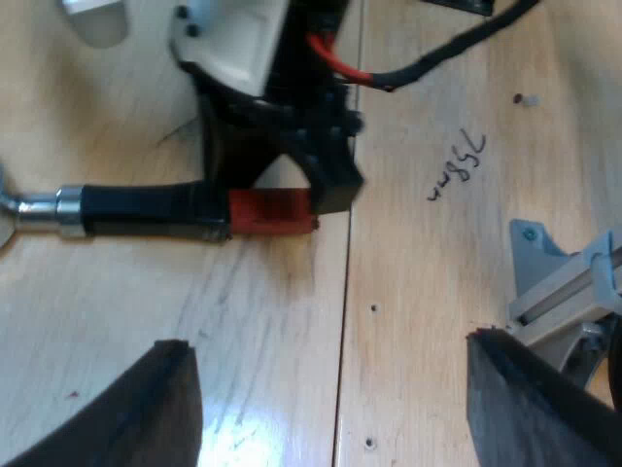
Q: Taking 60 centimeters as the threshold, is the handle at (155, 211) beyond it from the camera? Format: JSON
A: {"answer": false}
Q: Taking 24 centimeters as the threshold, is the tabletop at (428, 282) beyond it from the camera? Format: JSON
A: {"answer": true}
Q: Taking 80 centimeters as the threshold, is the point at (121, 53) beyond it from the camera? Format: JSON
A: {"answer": false}
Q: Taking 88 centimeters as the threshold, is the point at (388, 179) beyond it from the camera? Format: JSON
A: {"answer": false}
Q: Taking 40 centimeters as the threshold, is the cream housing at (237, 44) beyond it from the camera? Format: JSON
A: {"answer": false}
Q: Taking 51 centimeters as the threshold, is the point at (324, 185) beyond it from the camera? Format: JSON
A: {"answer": false}
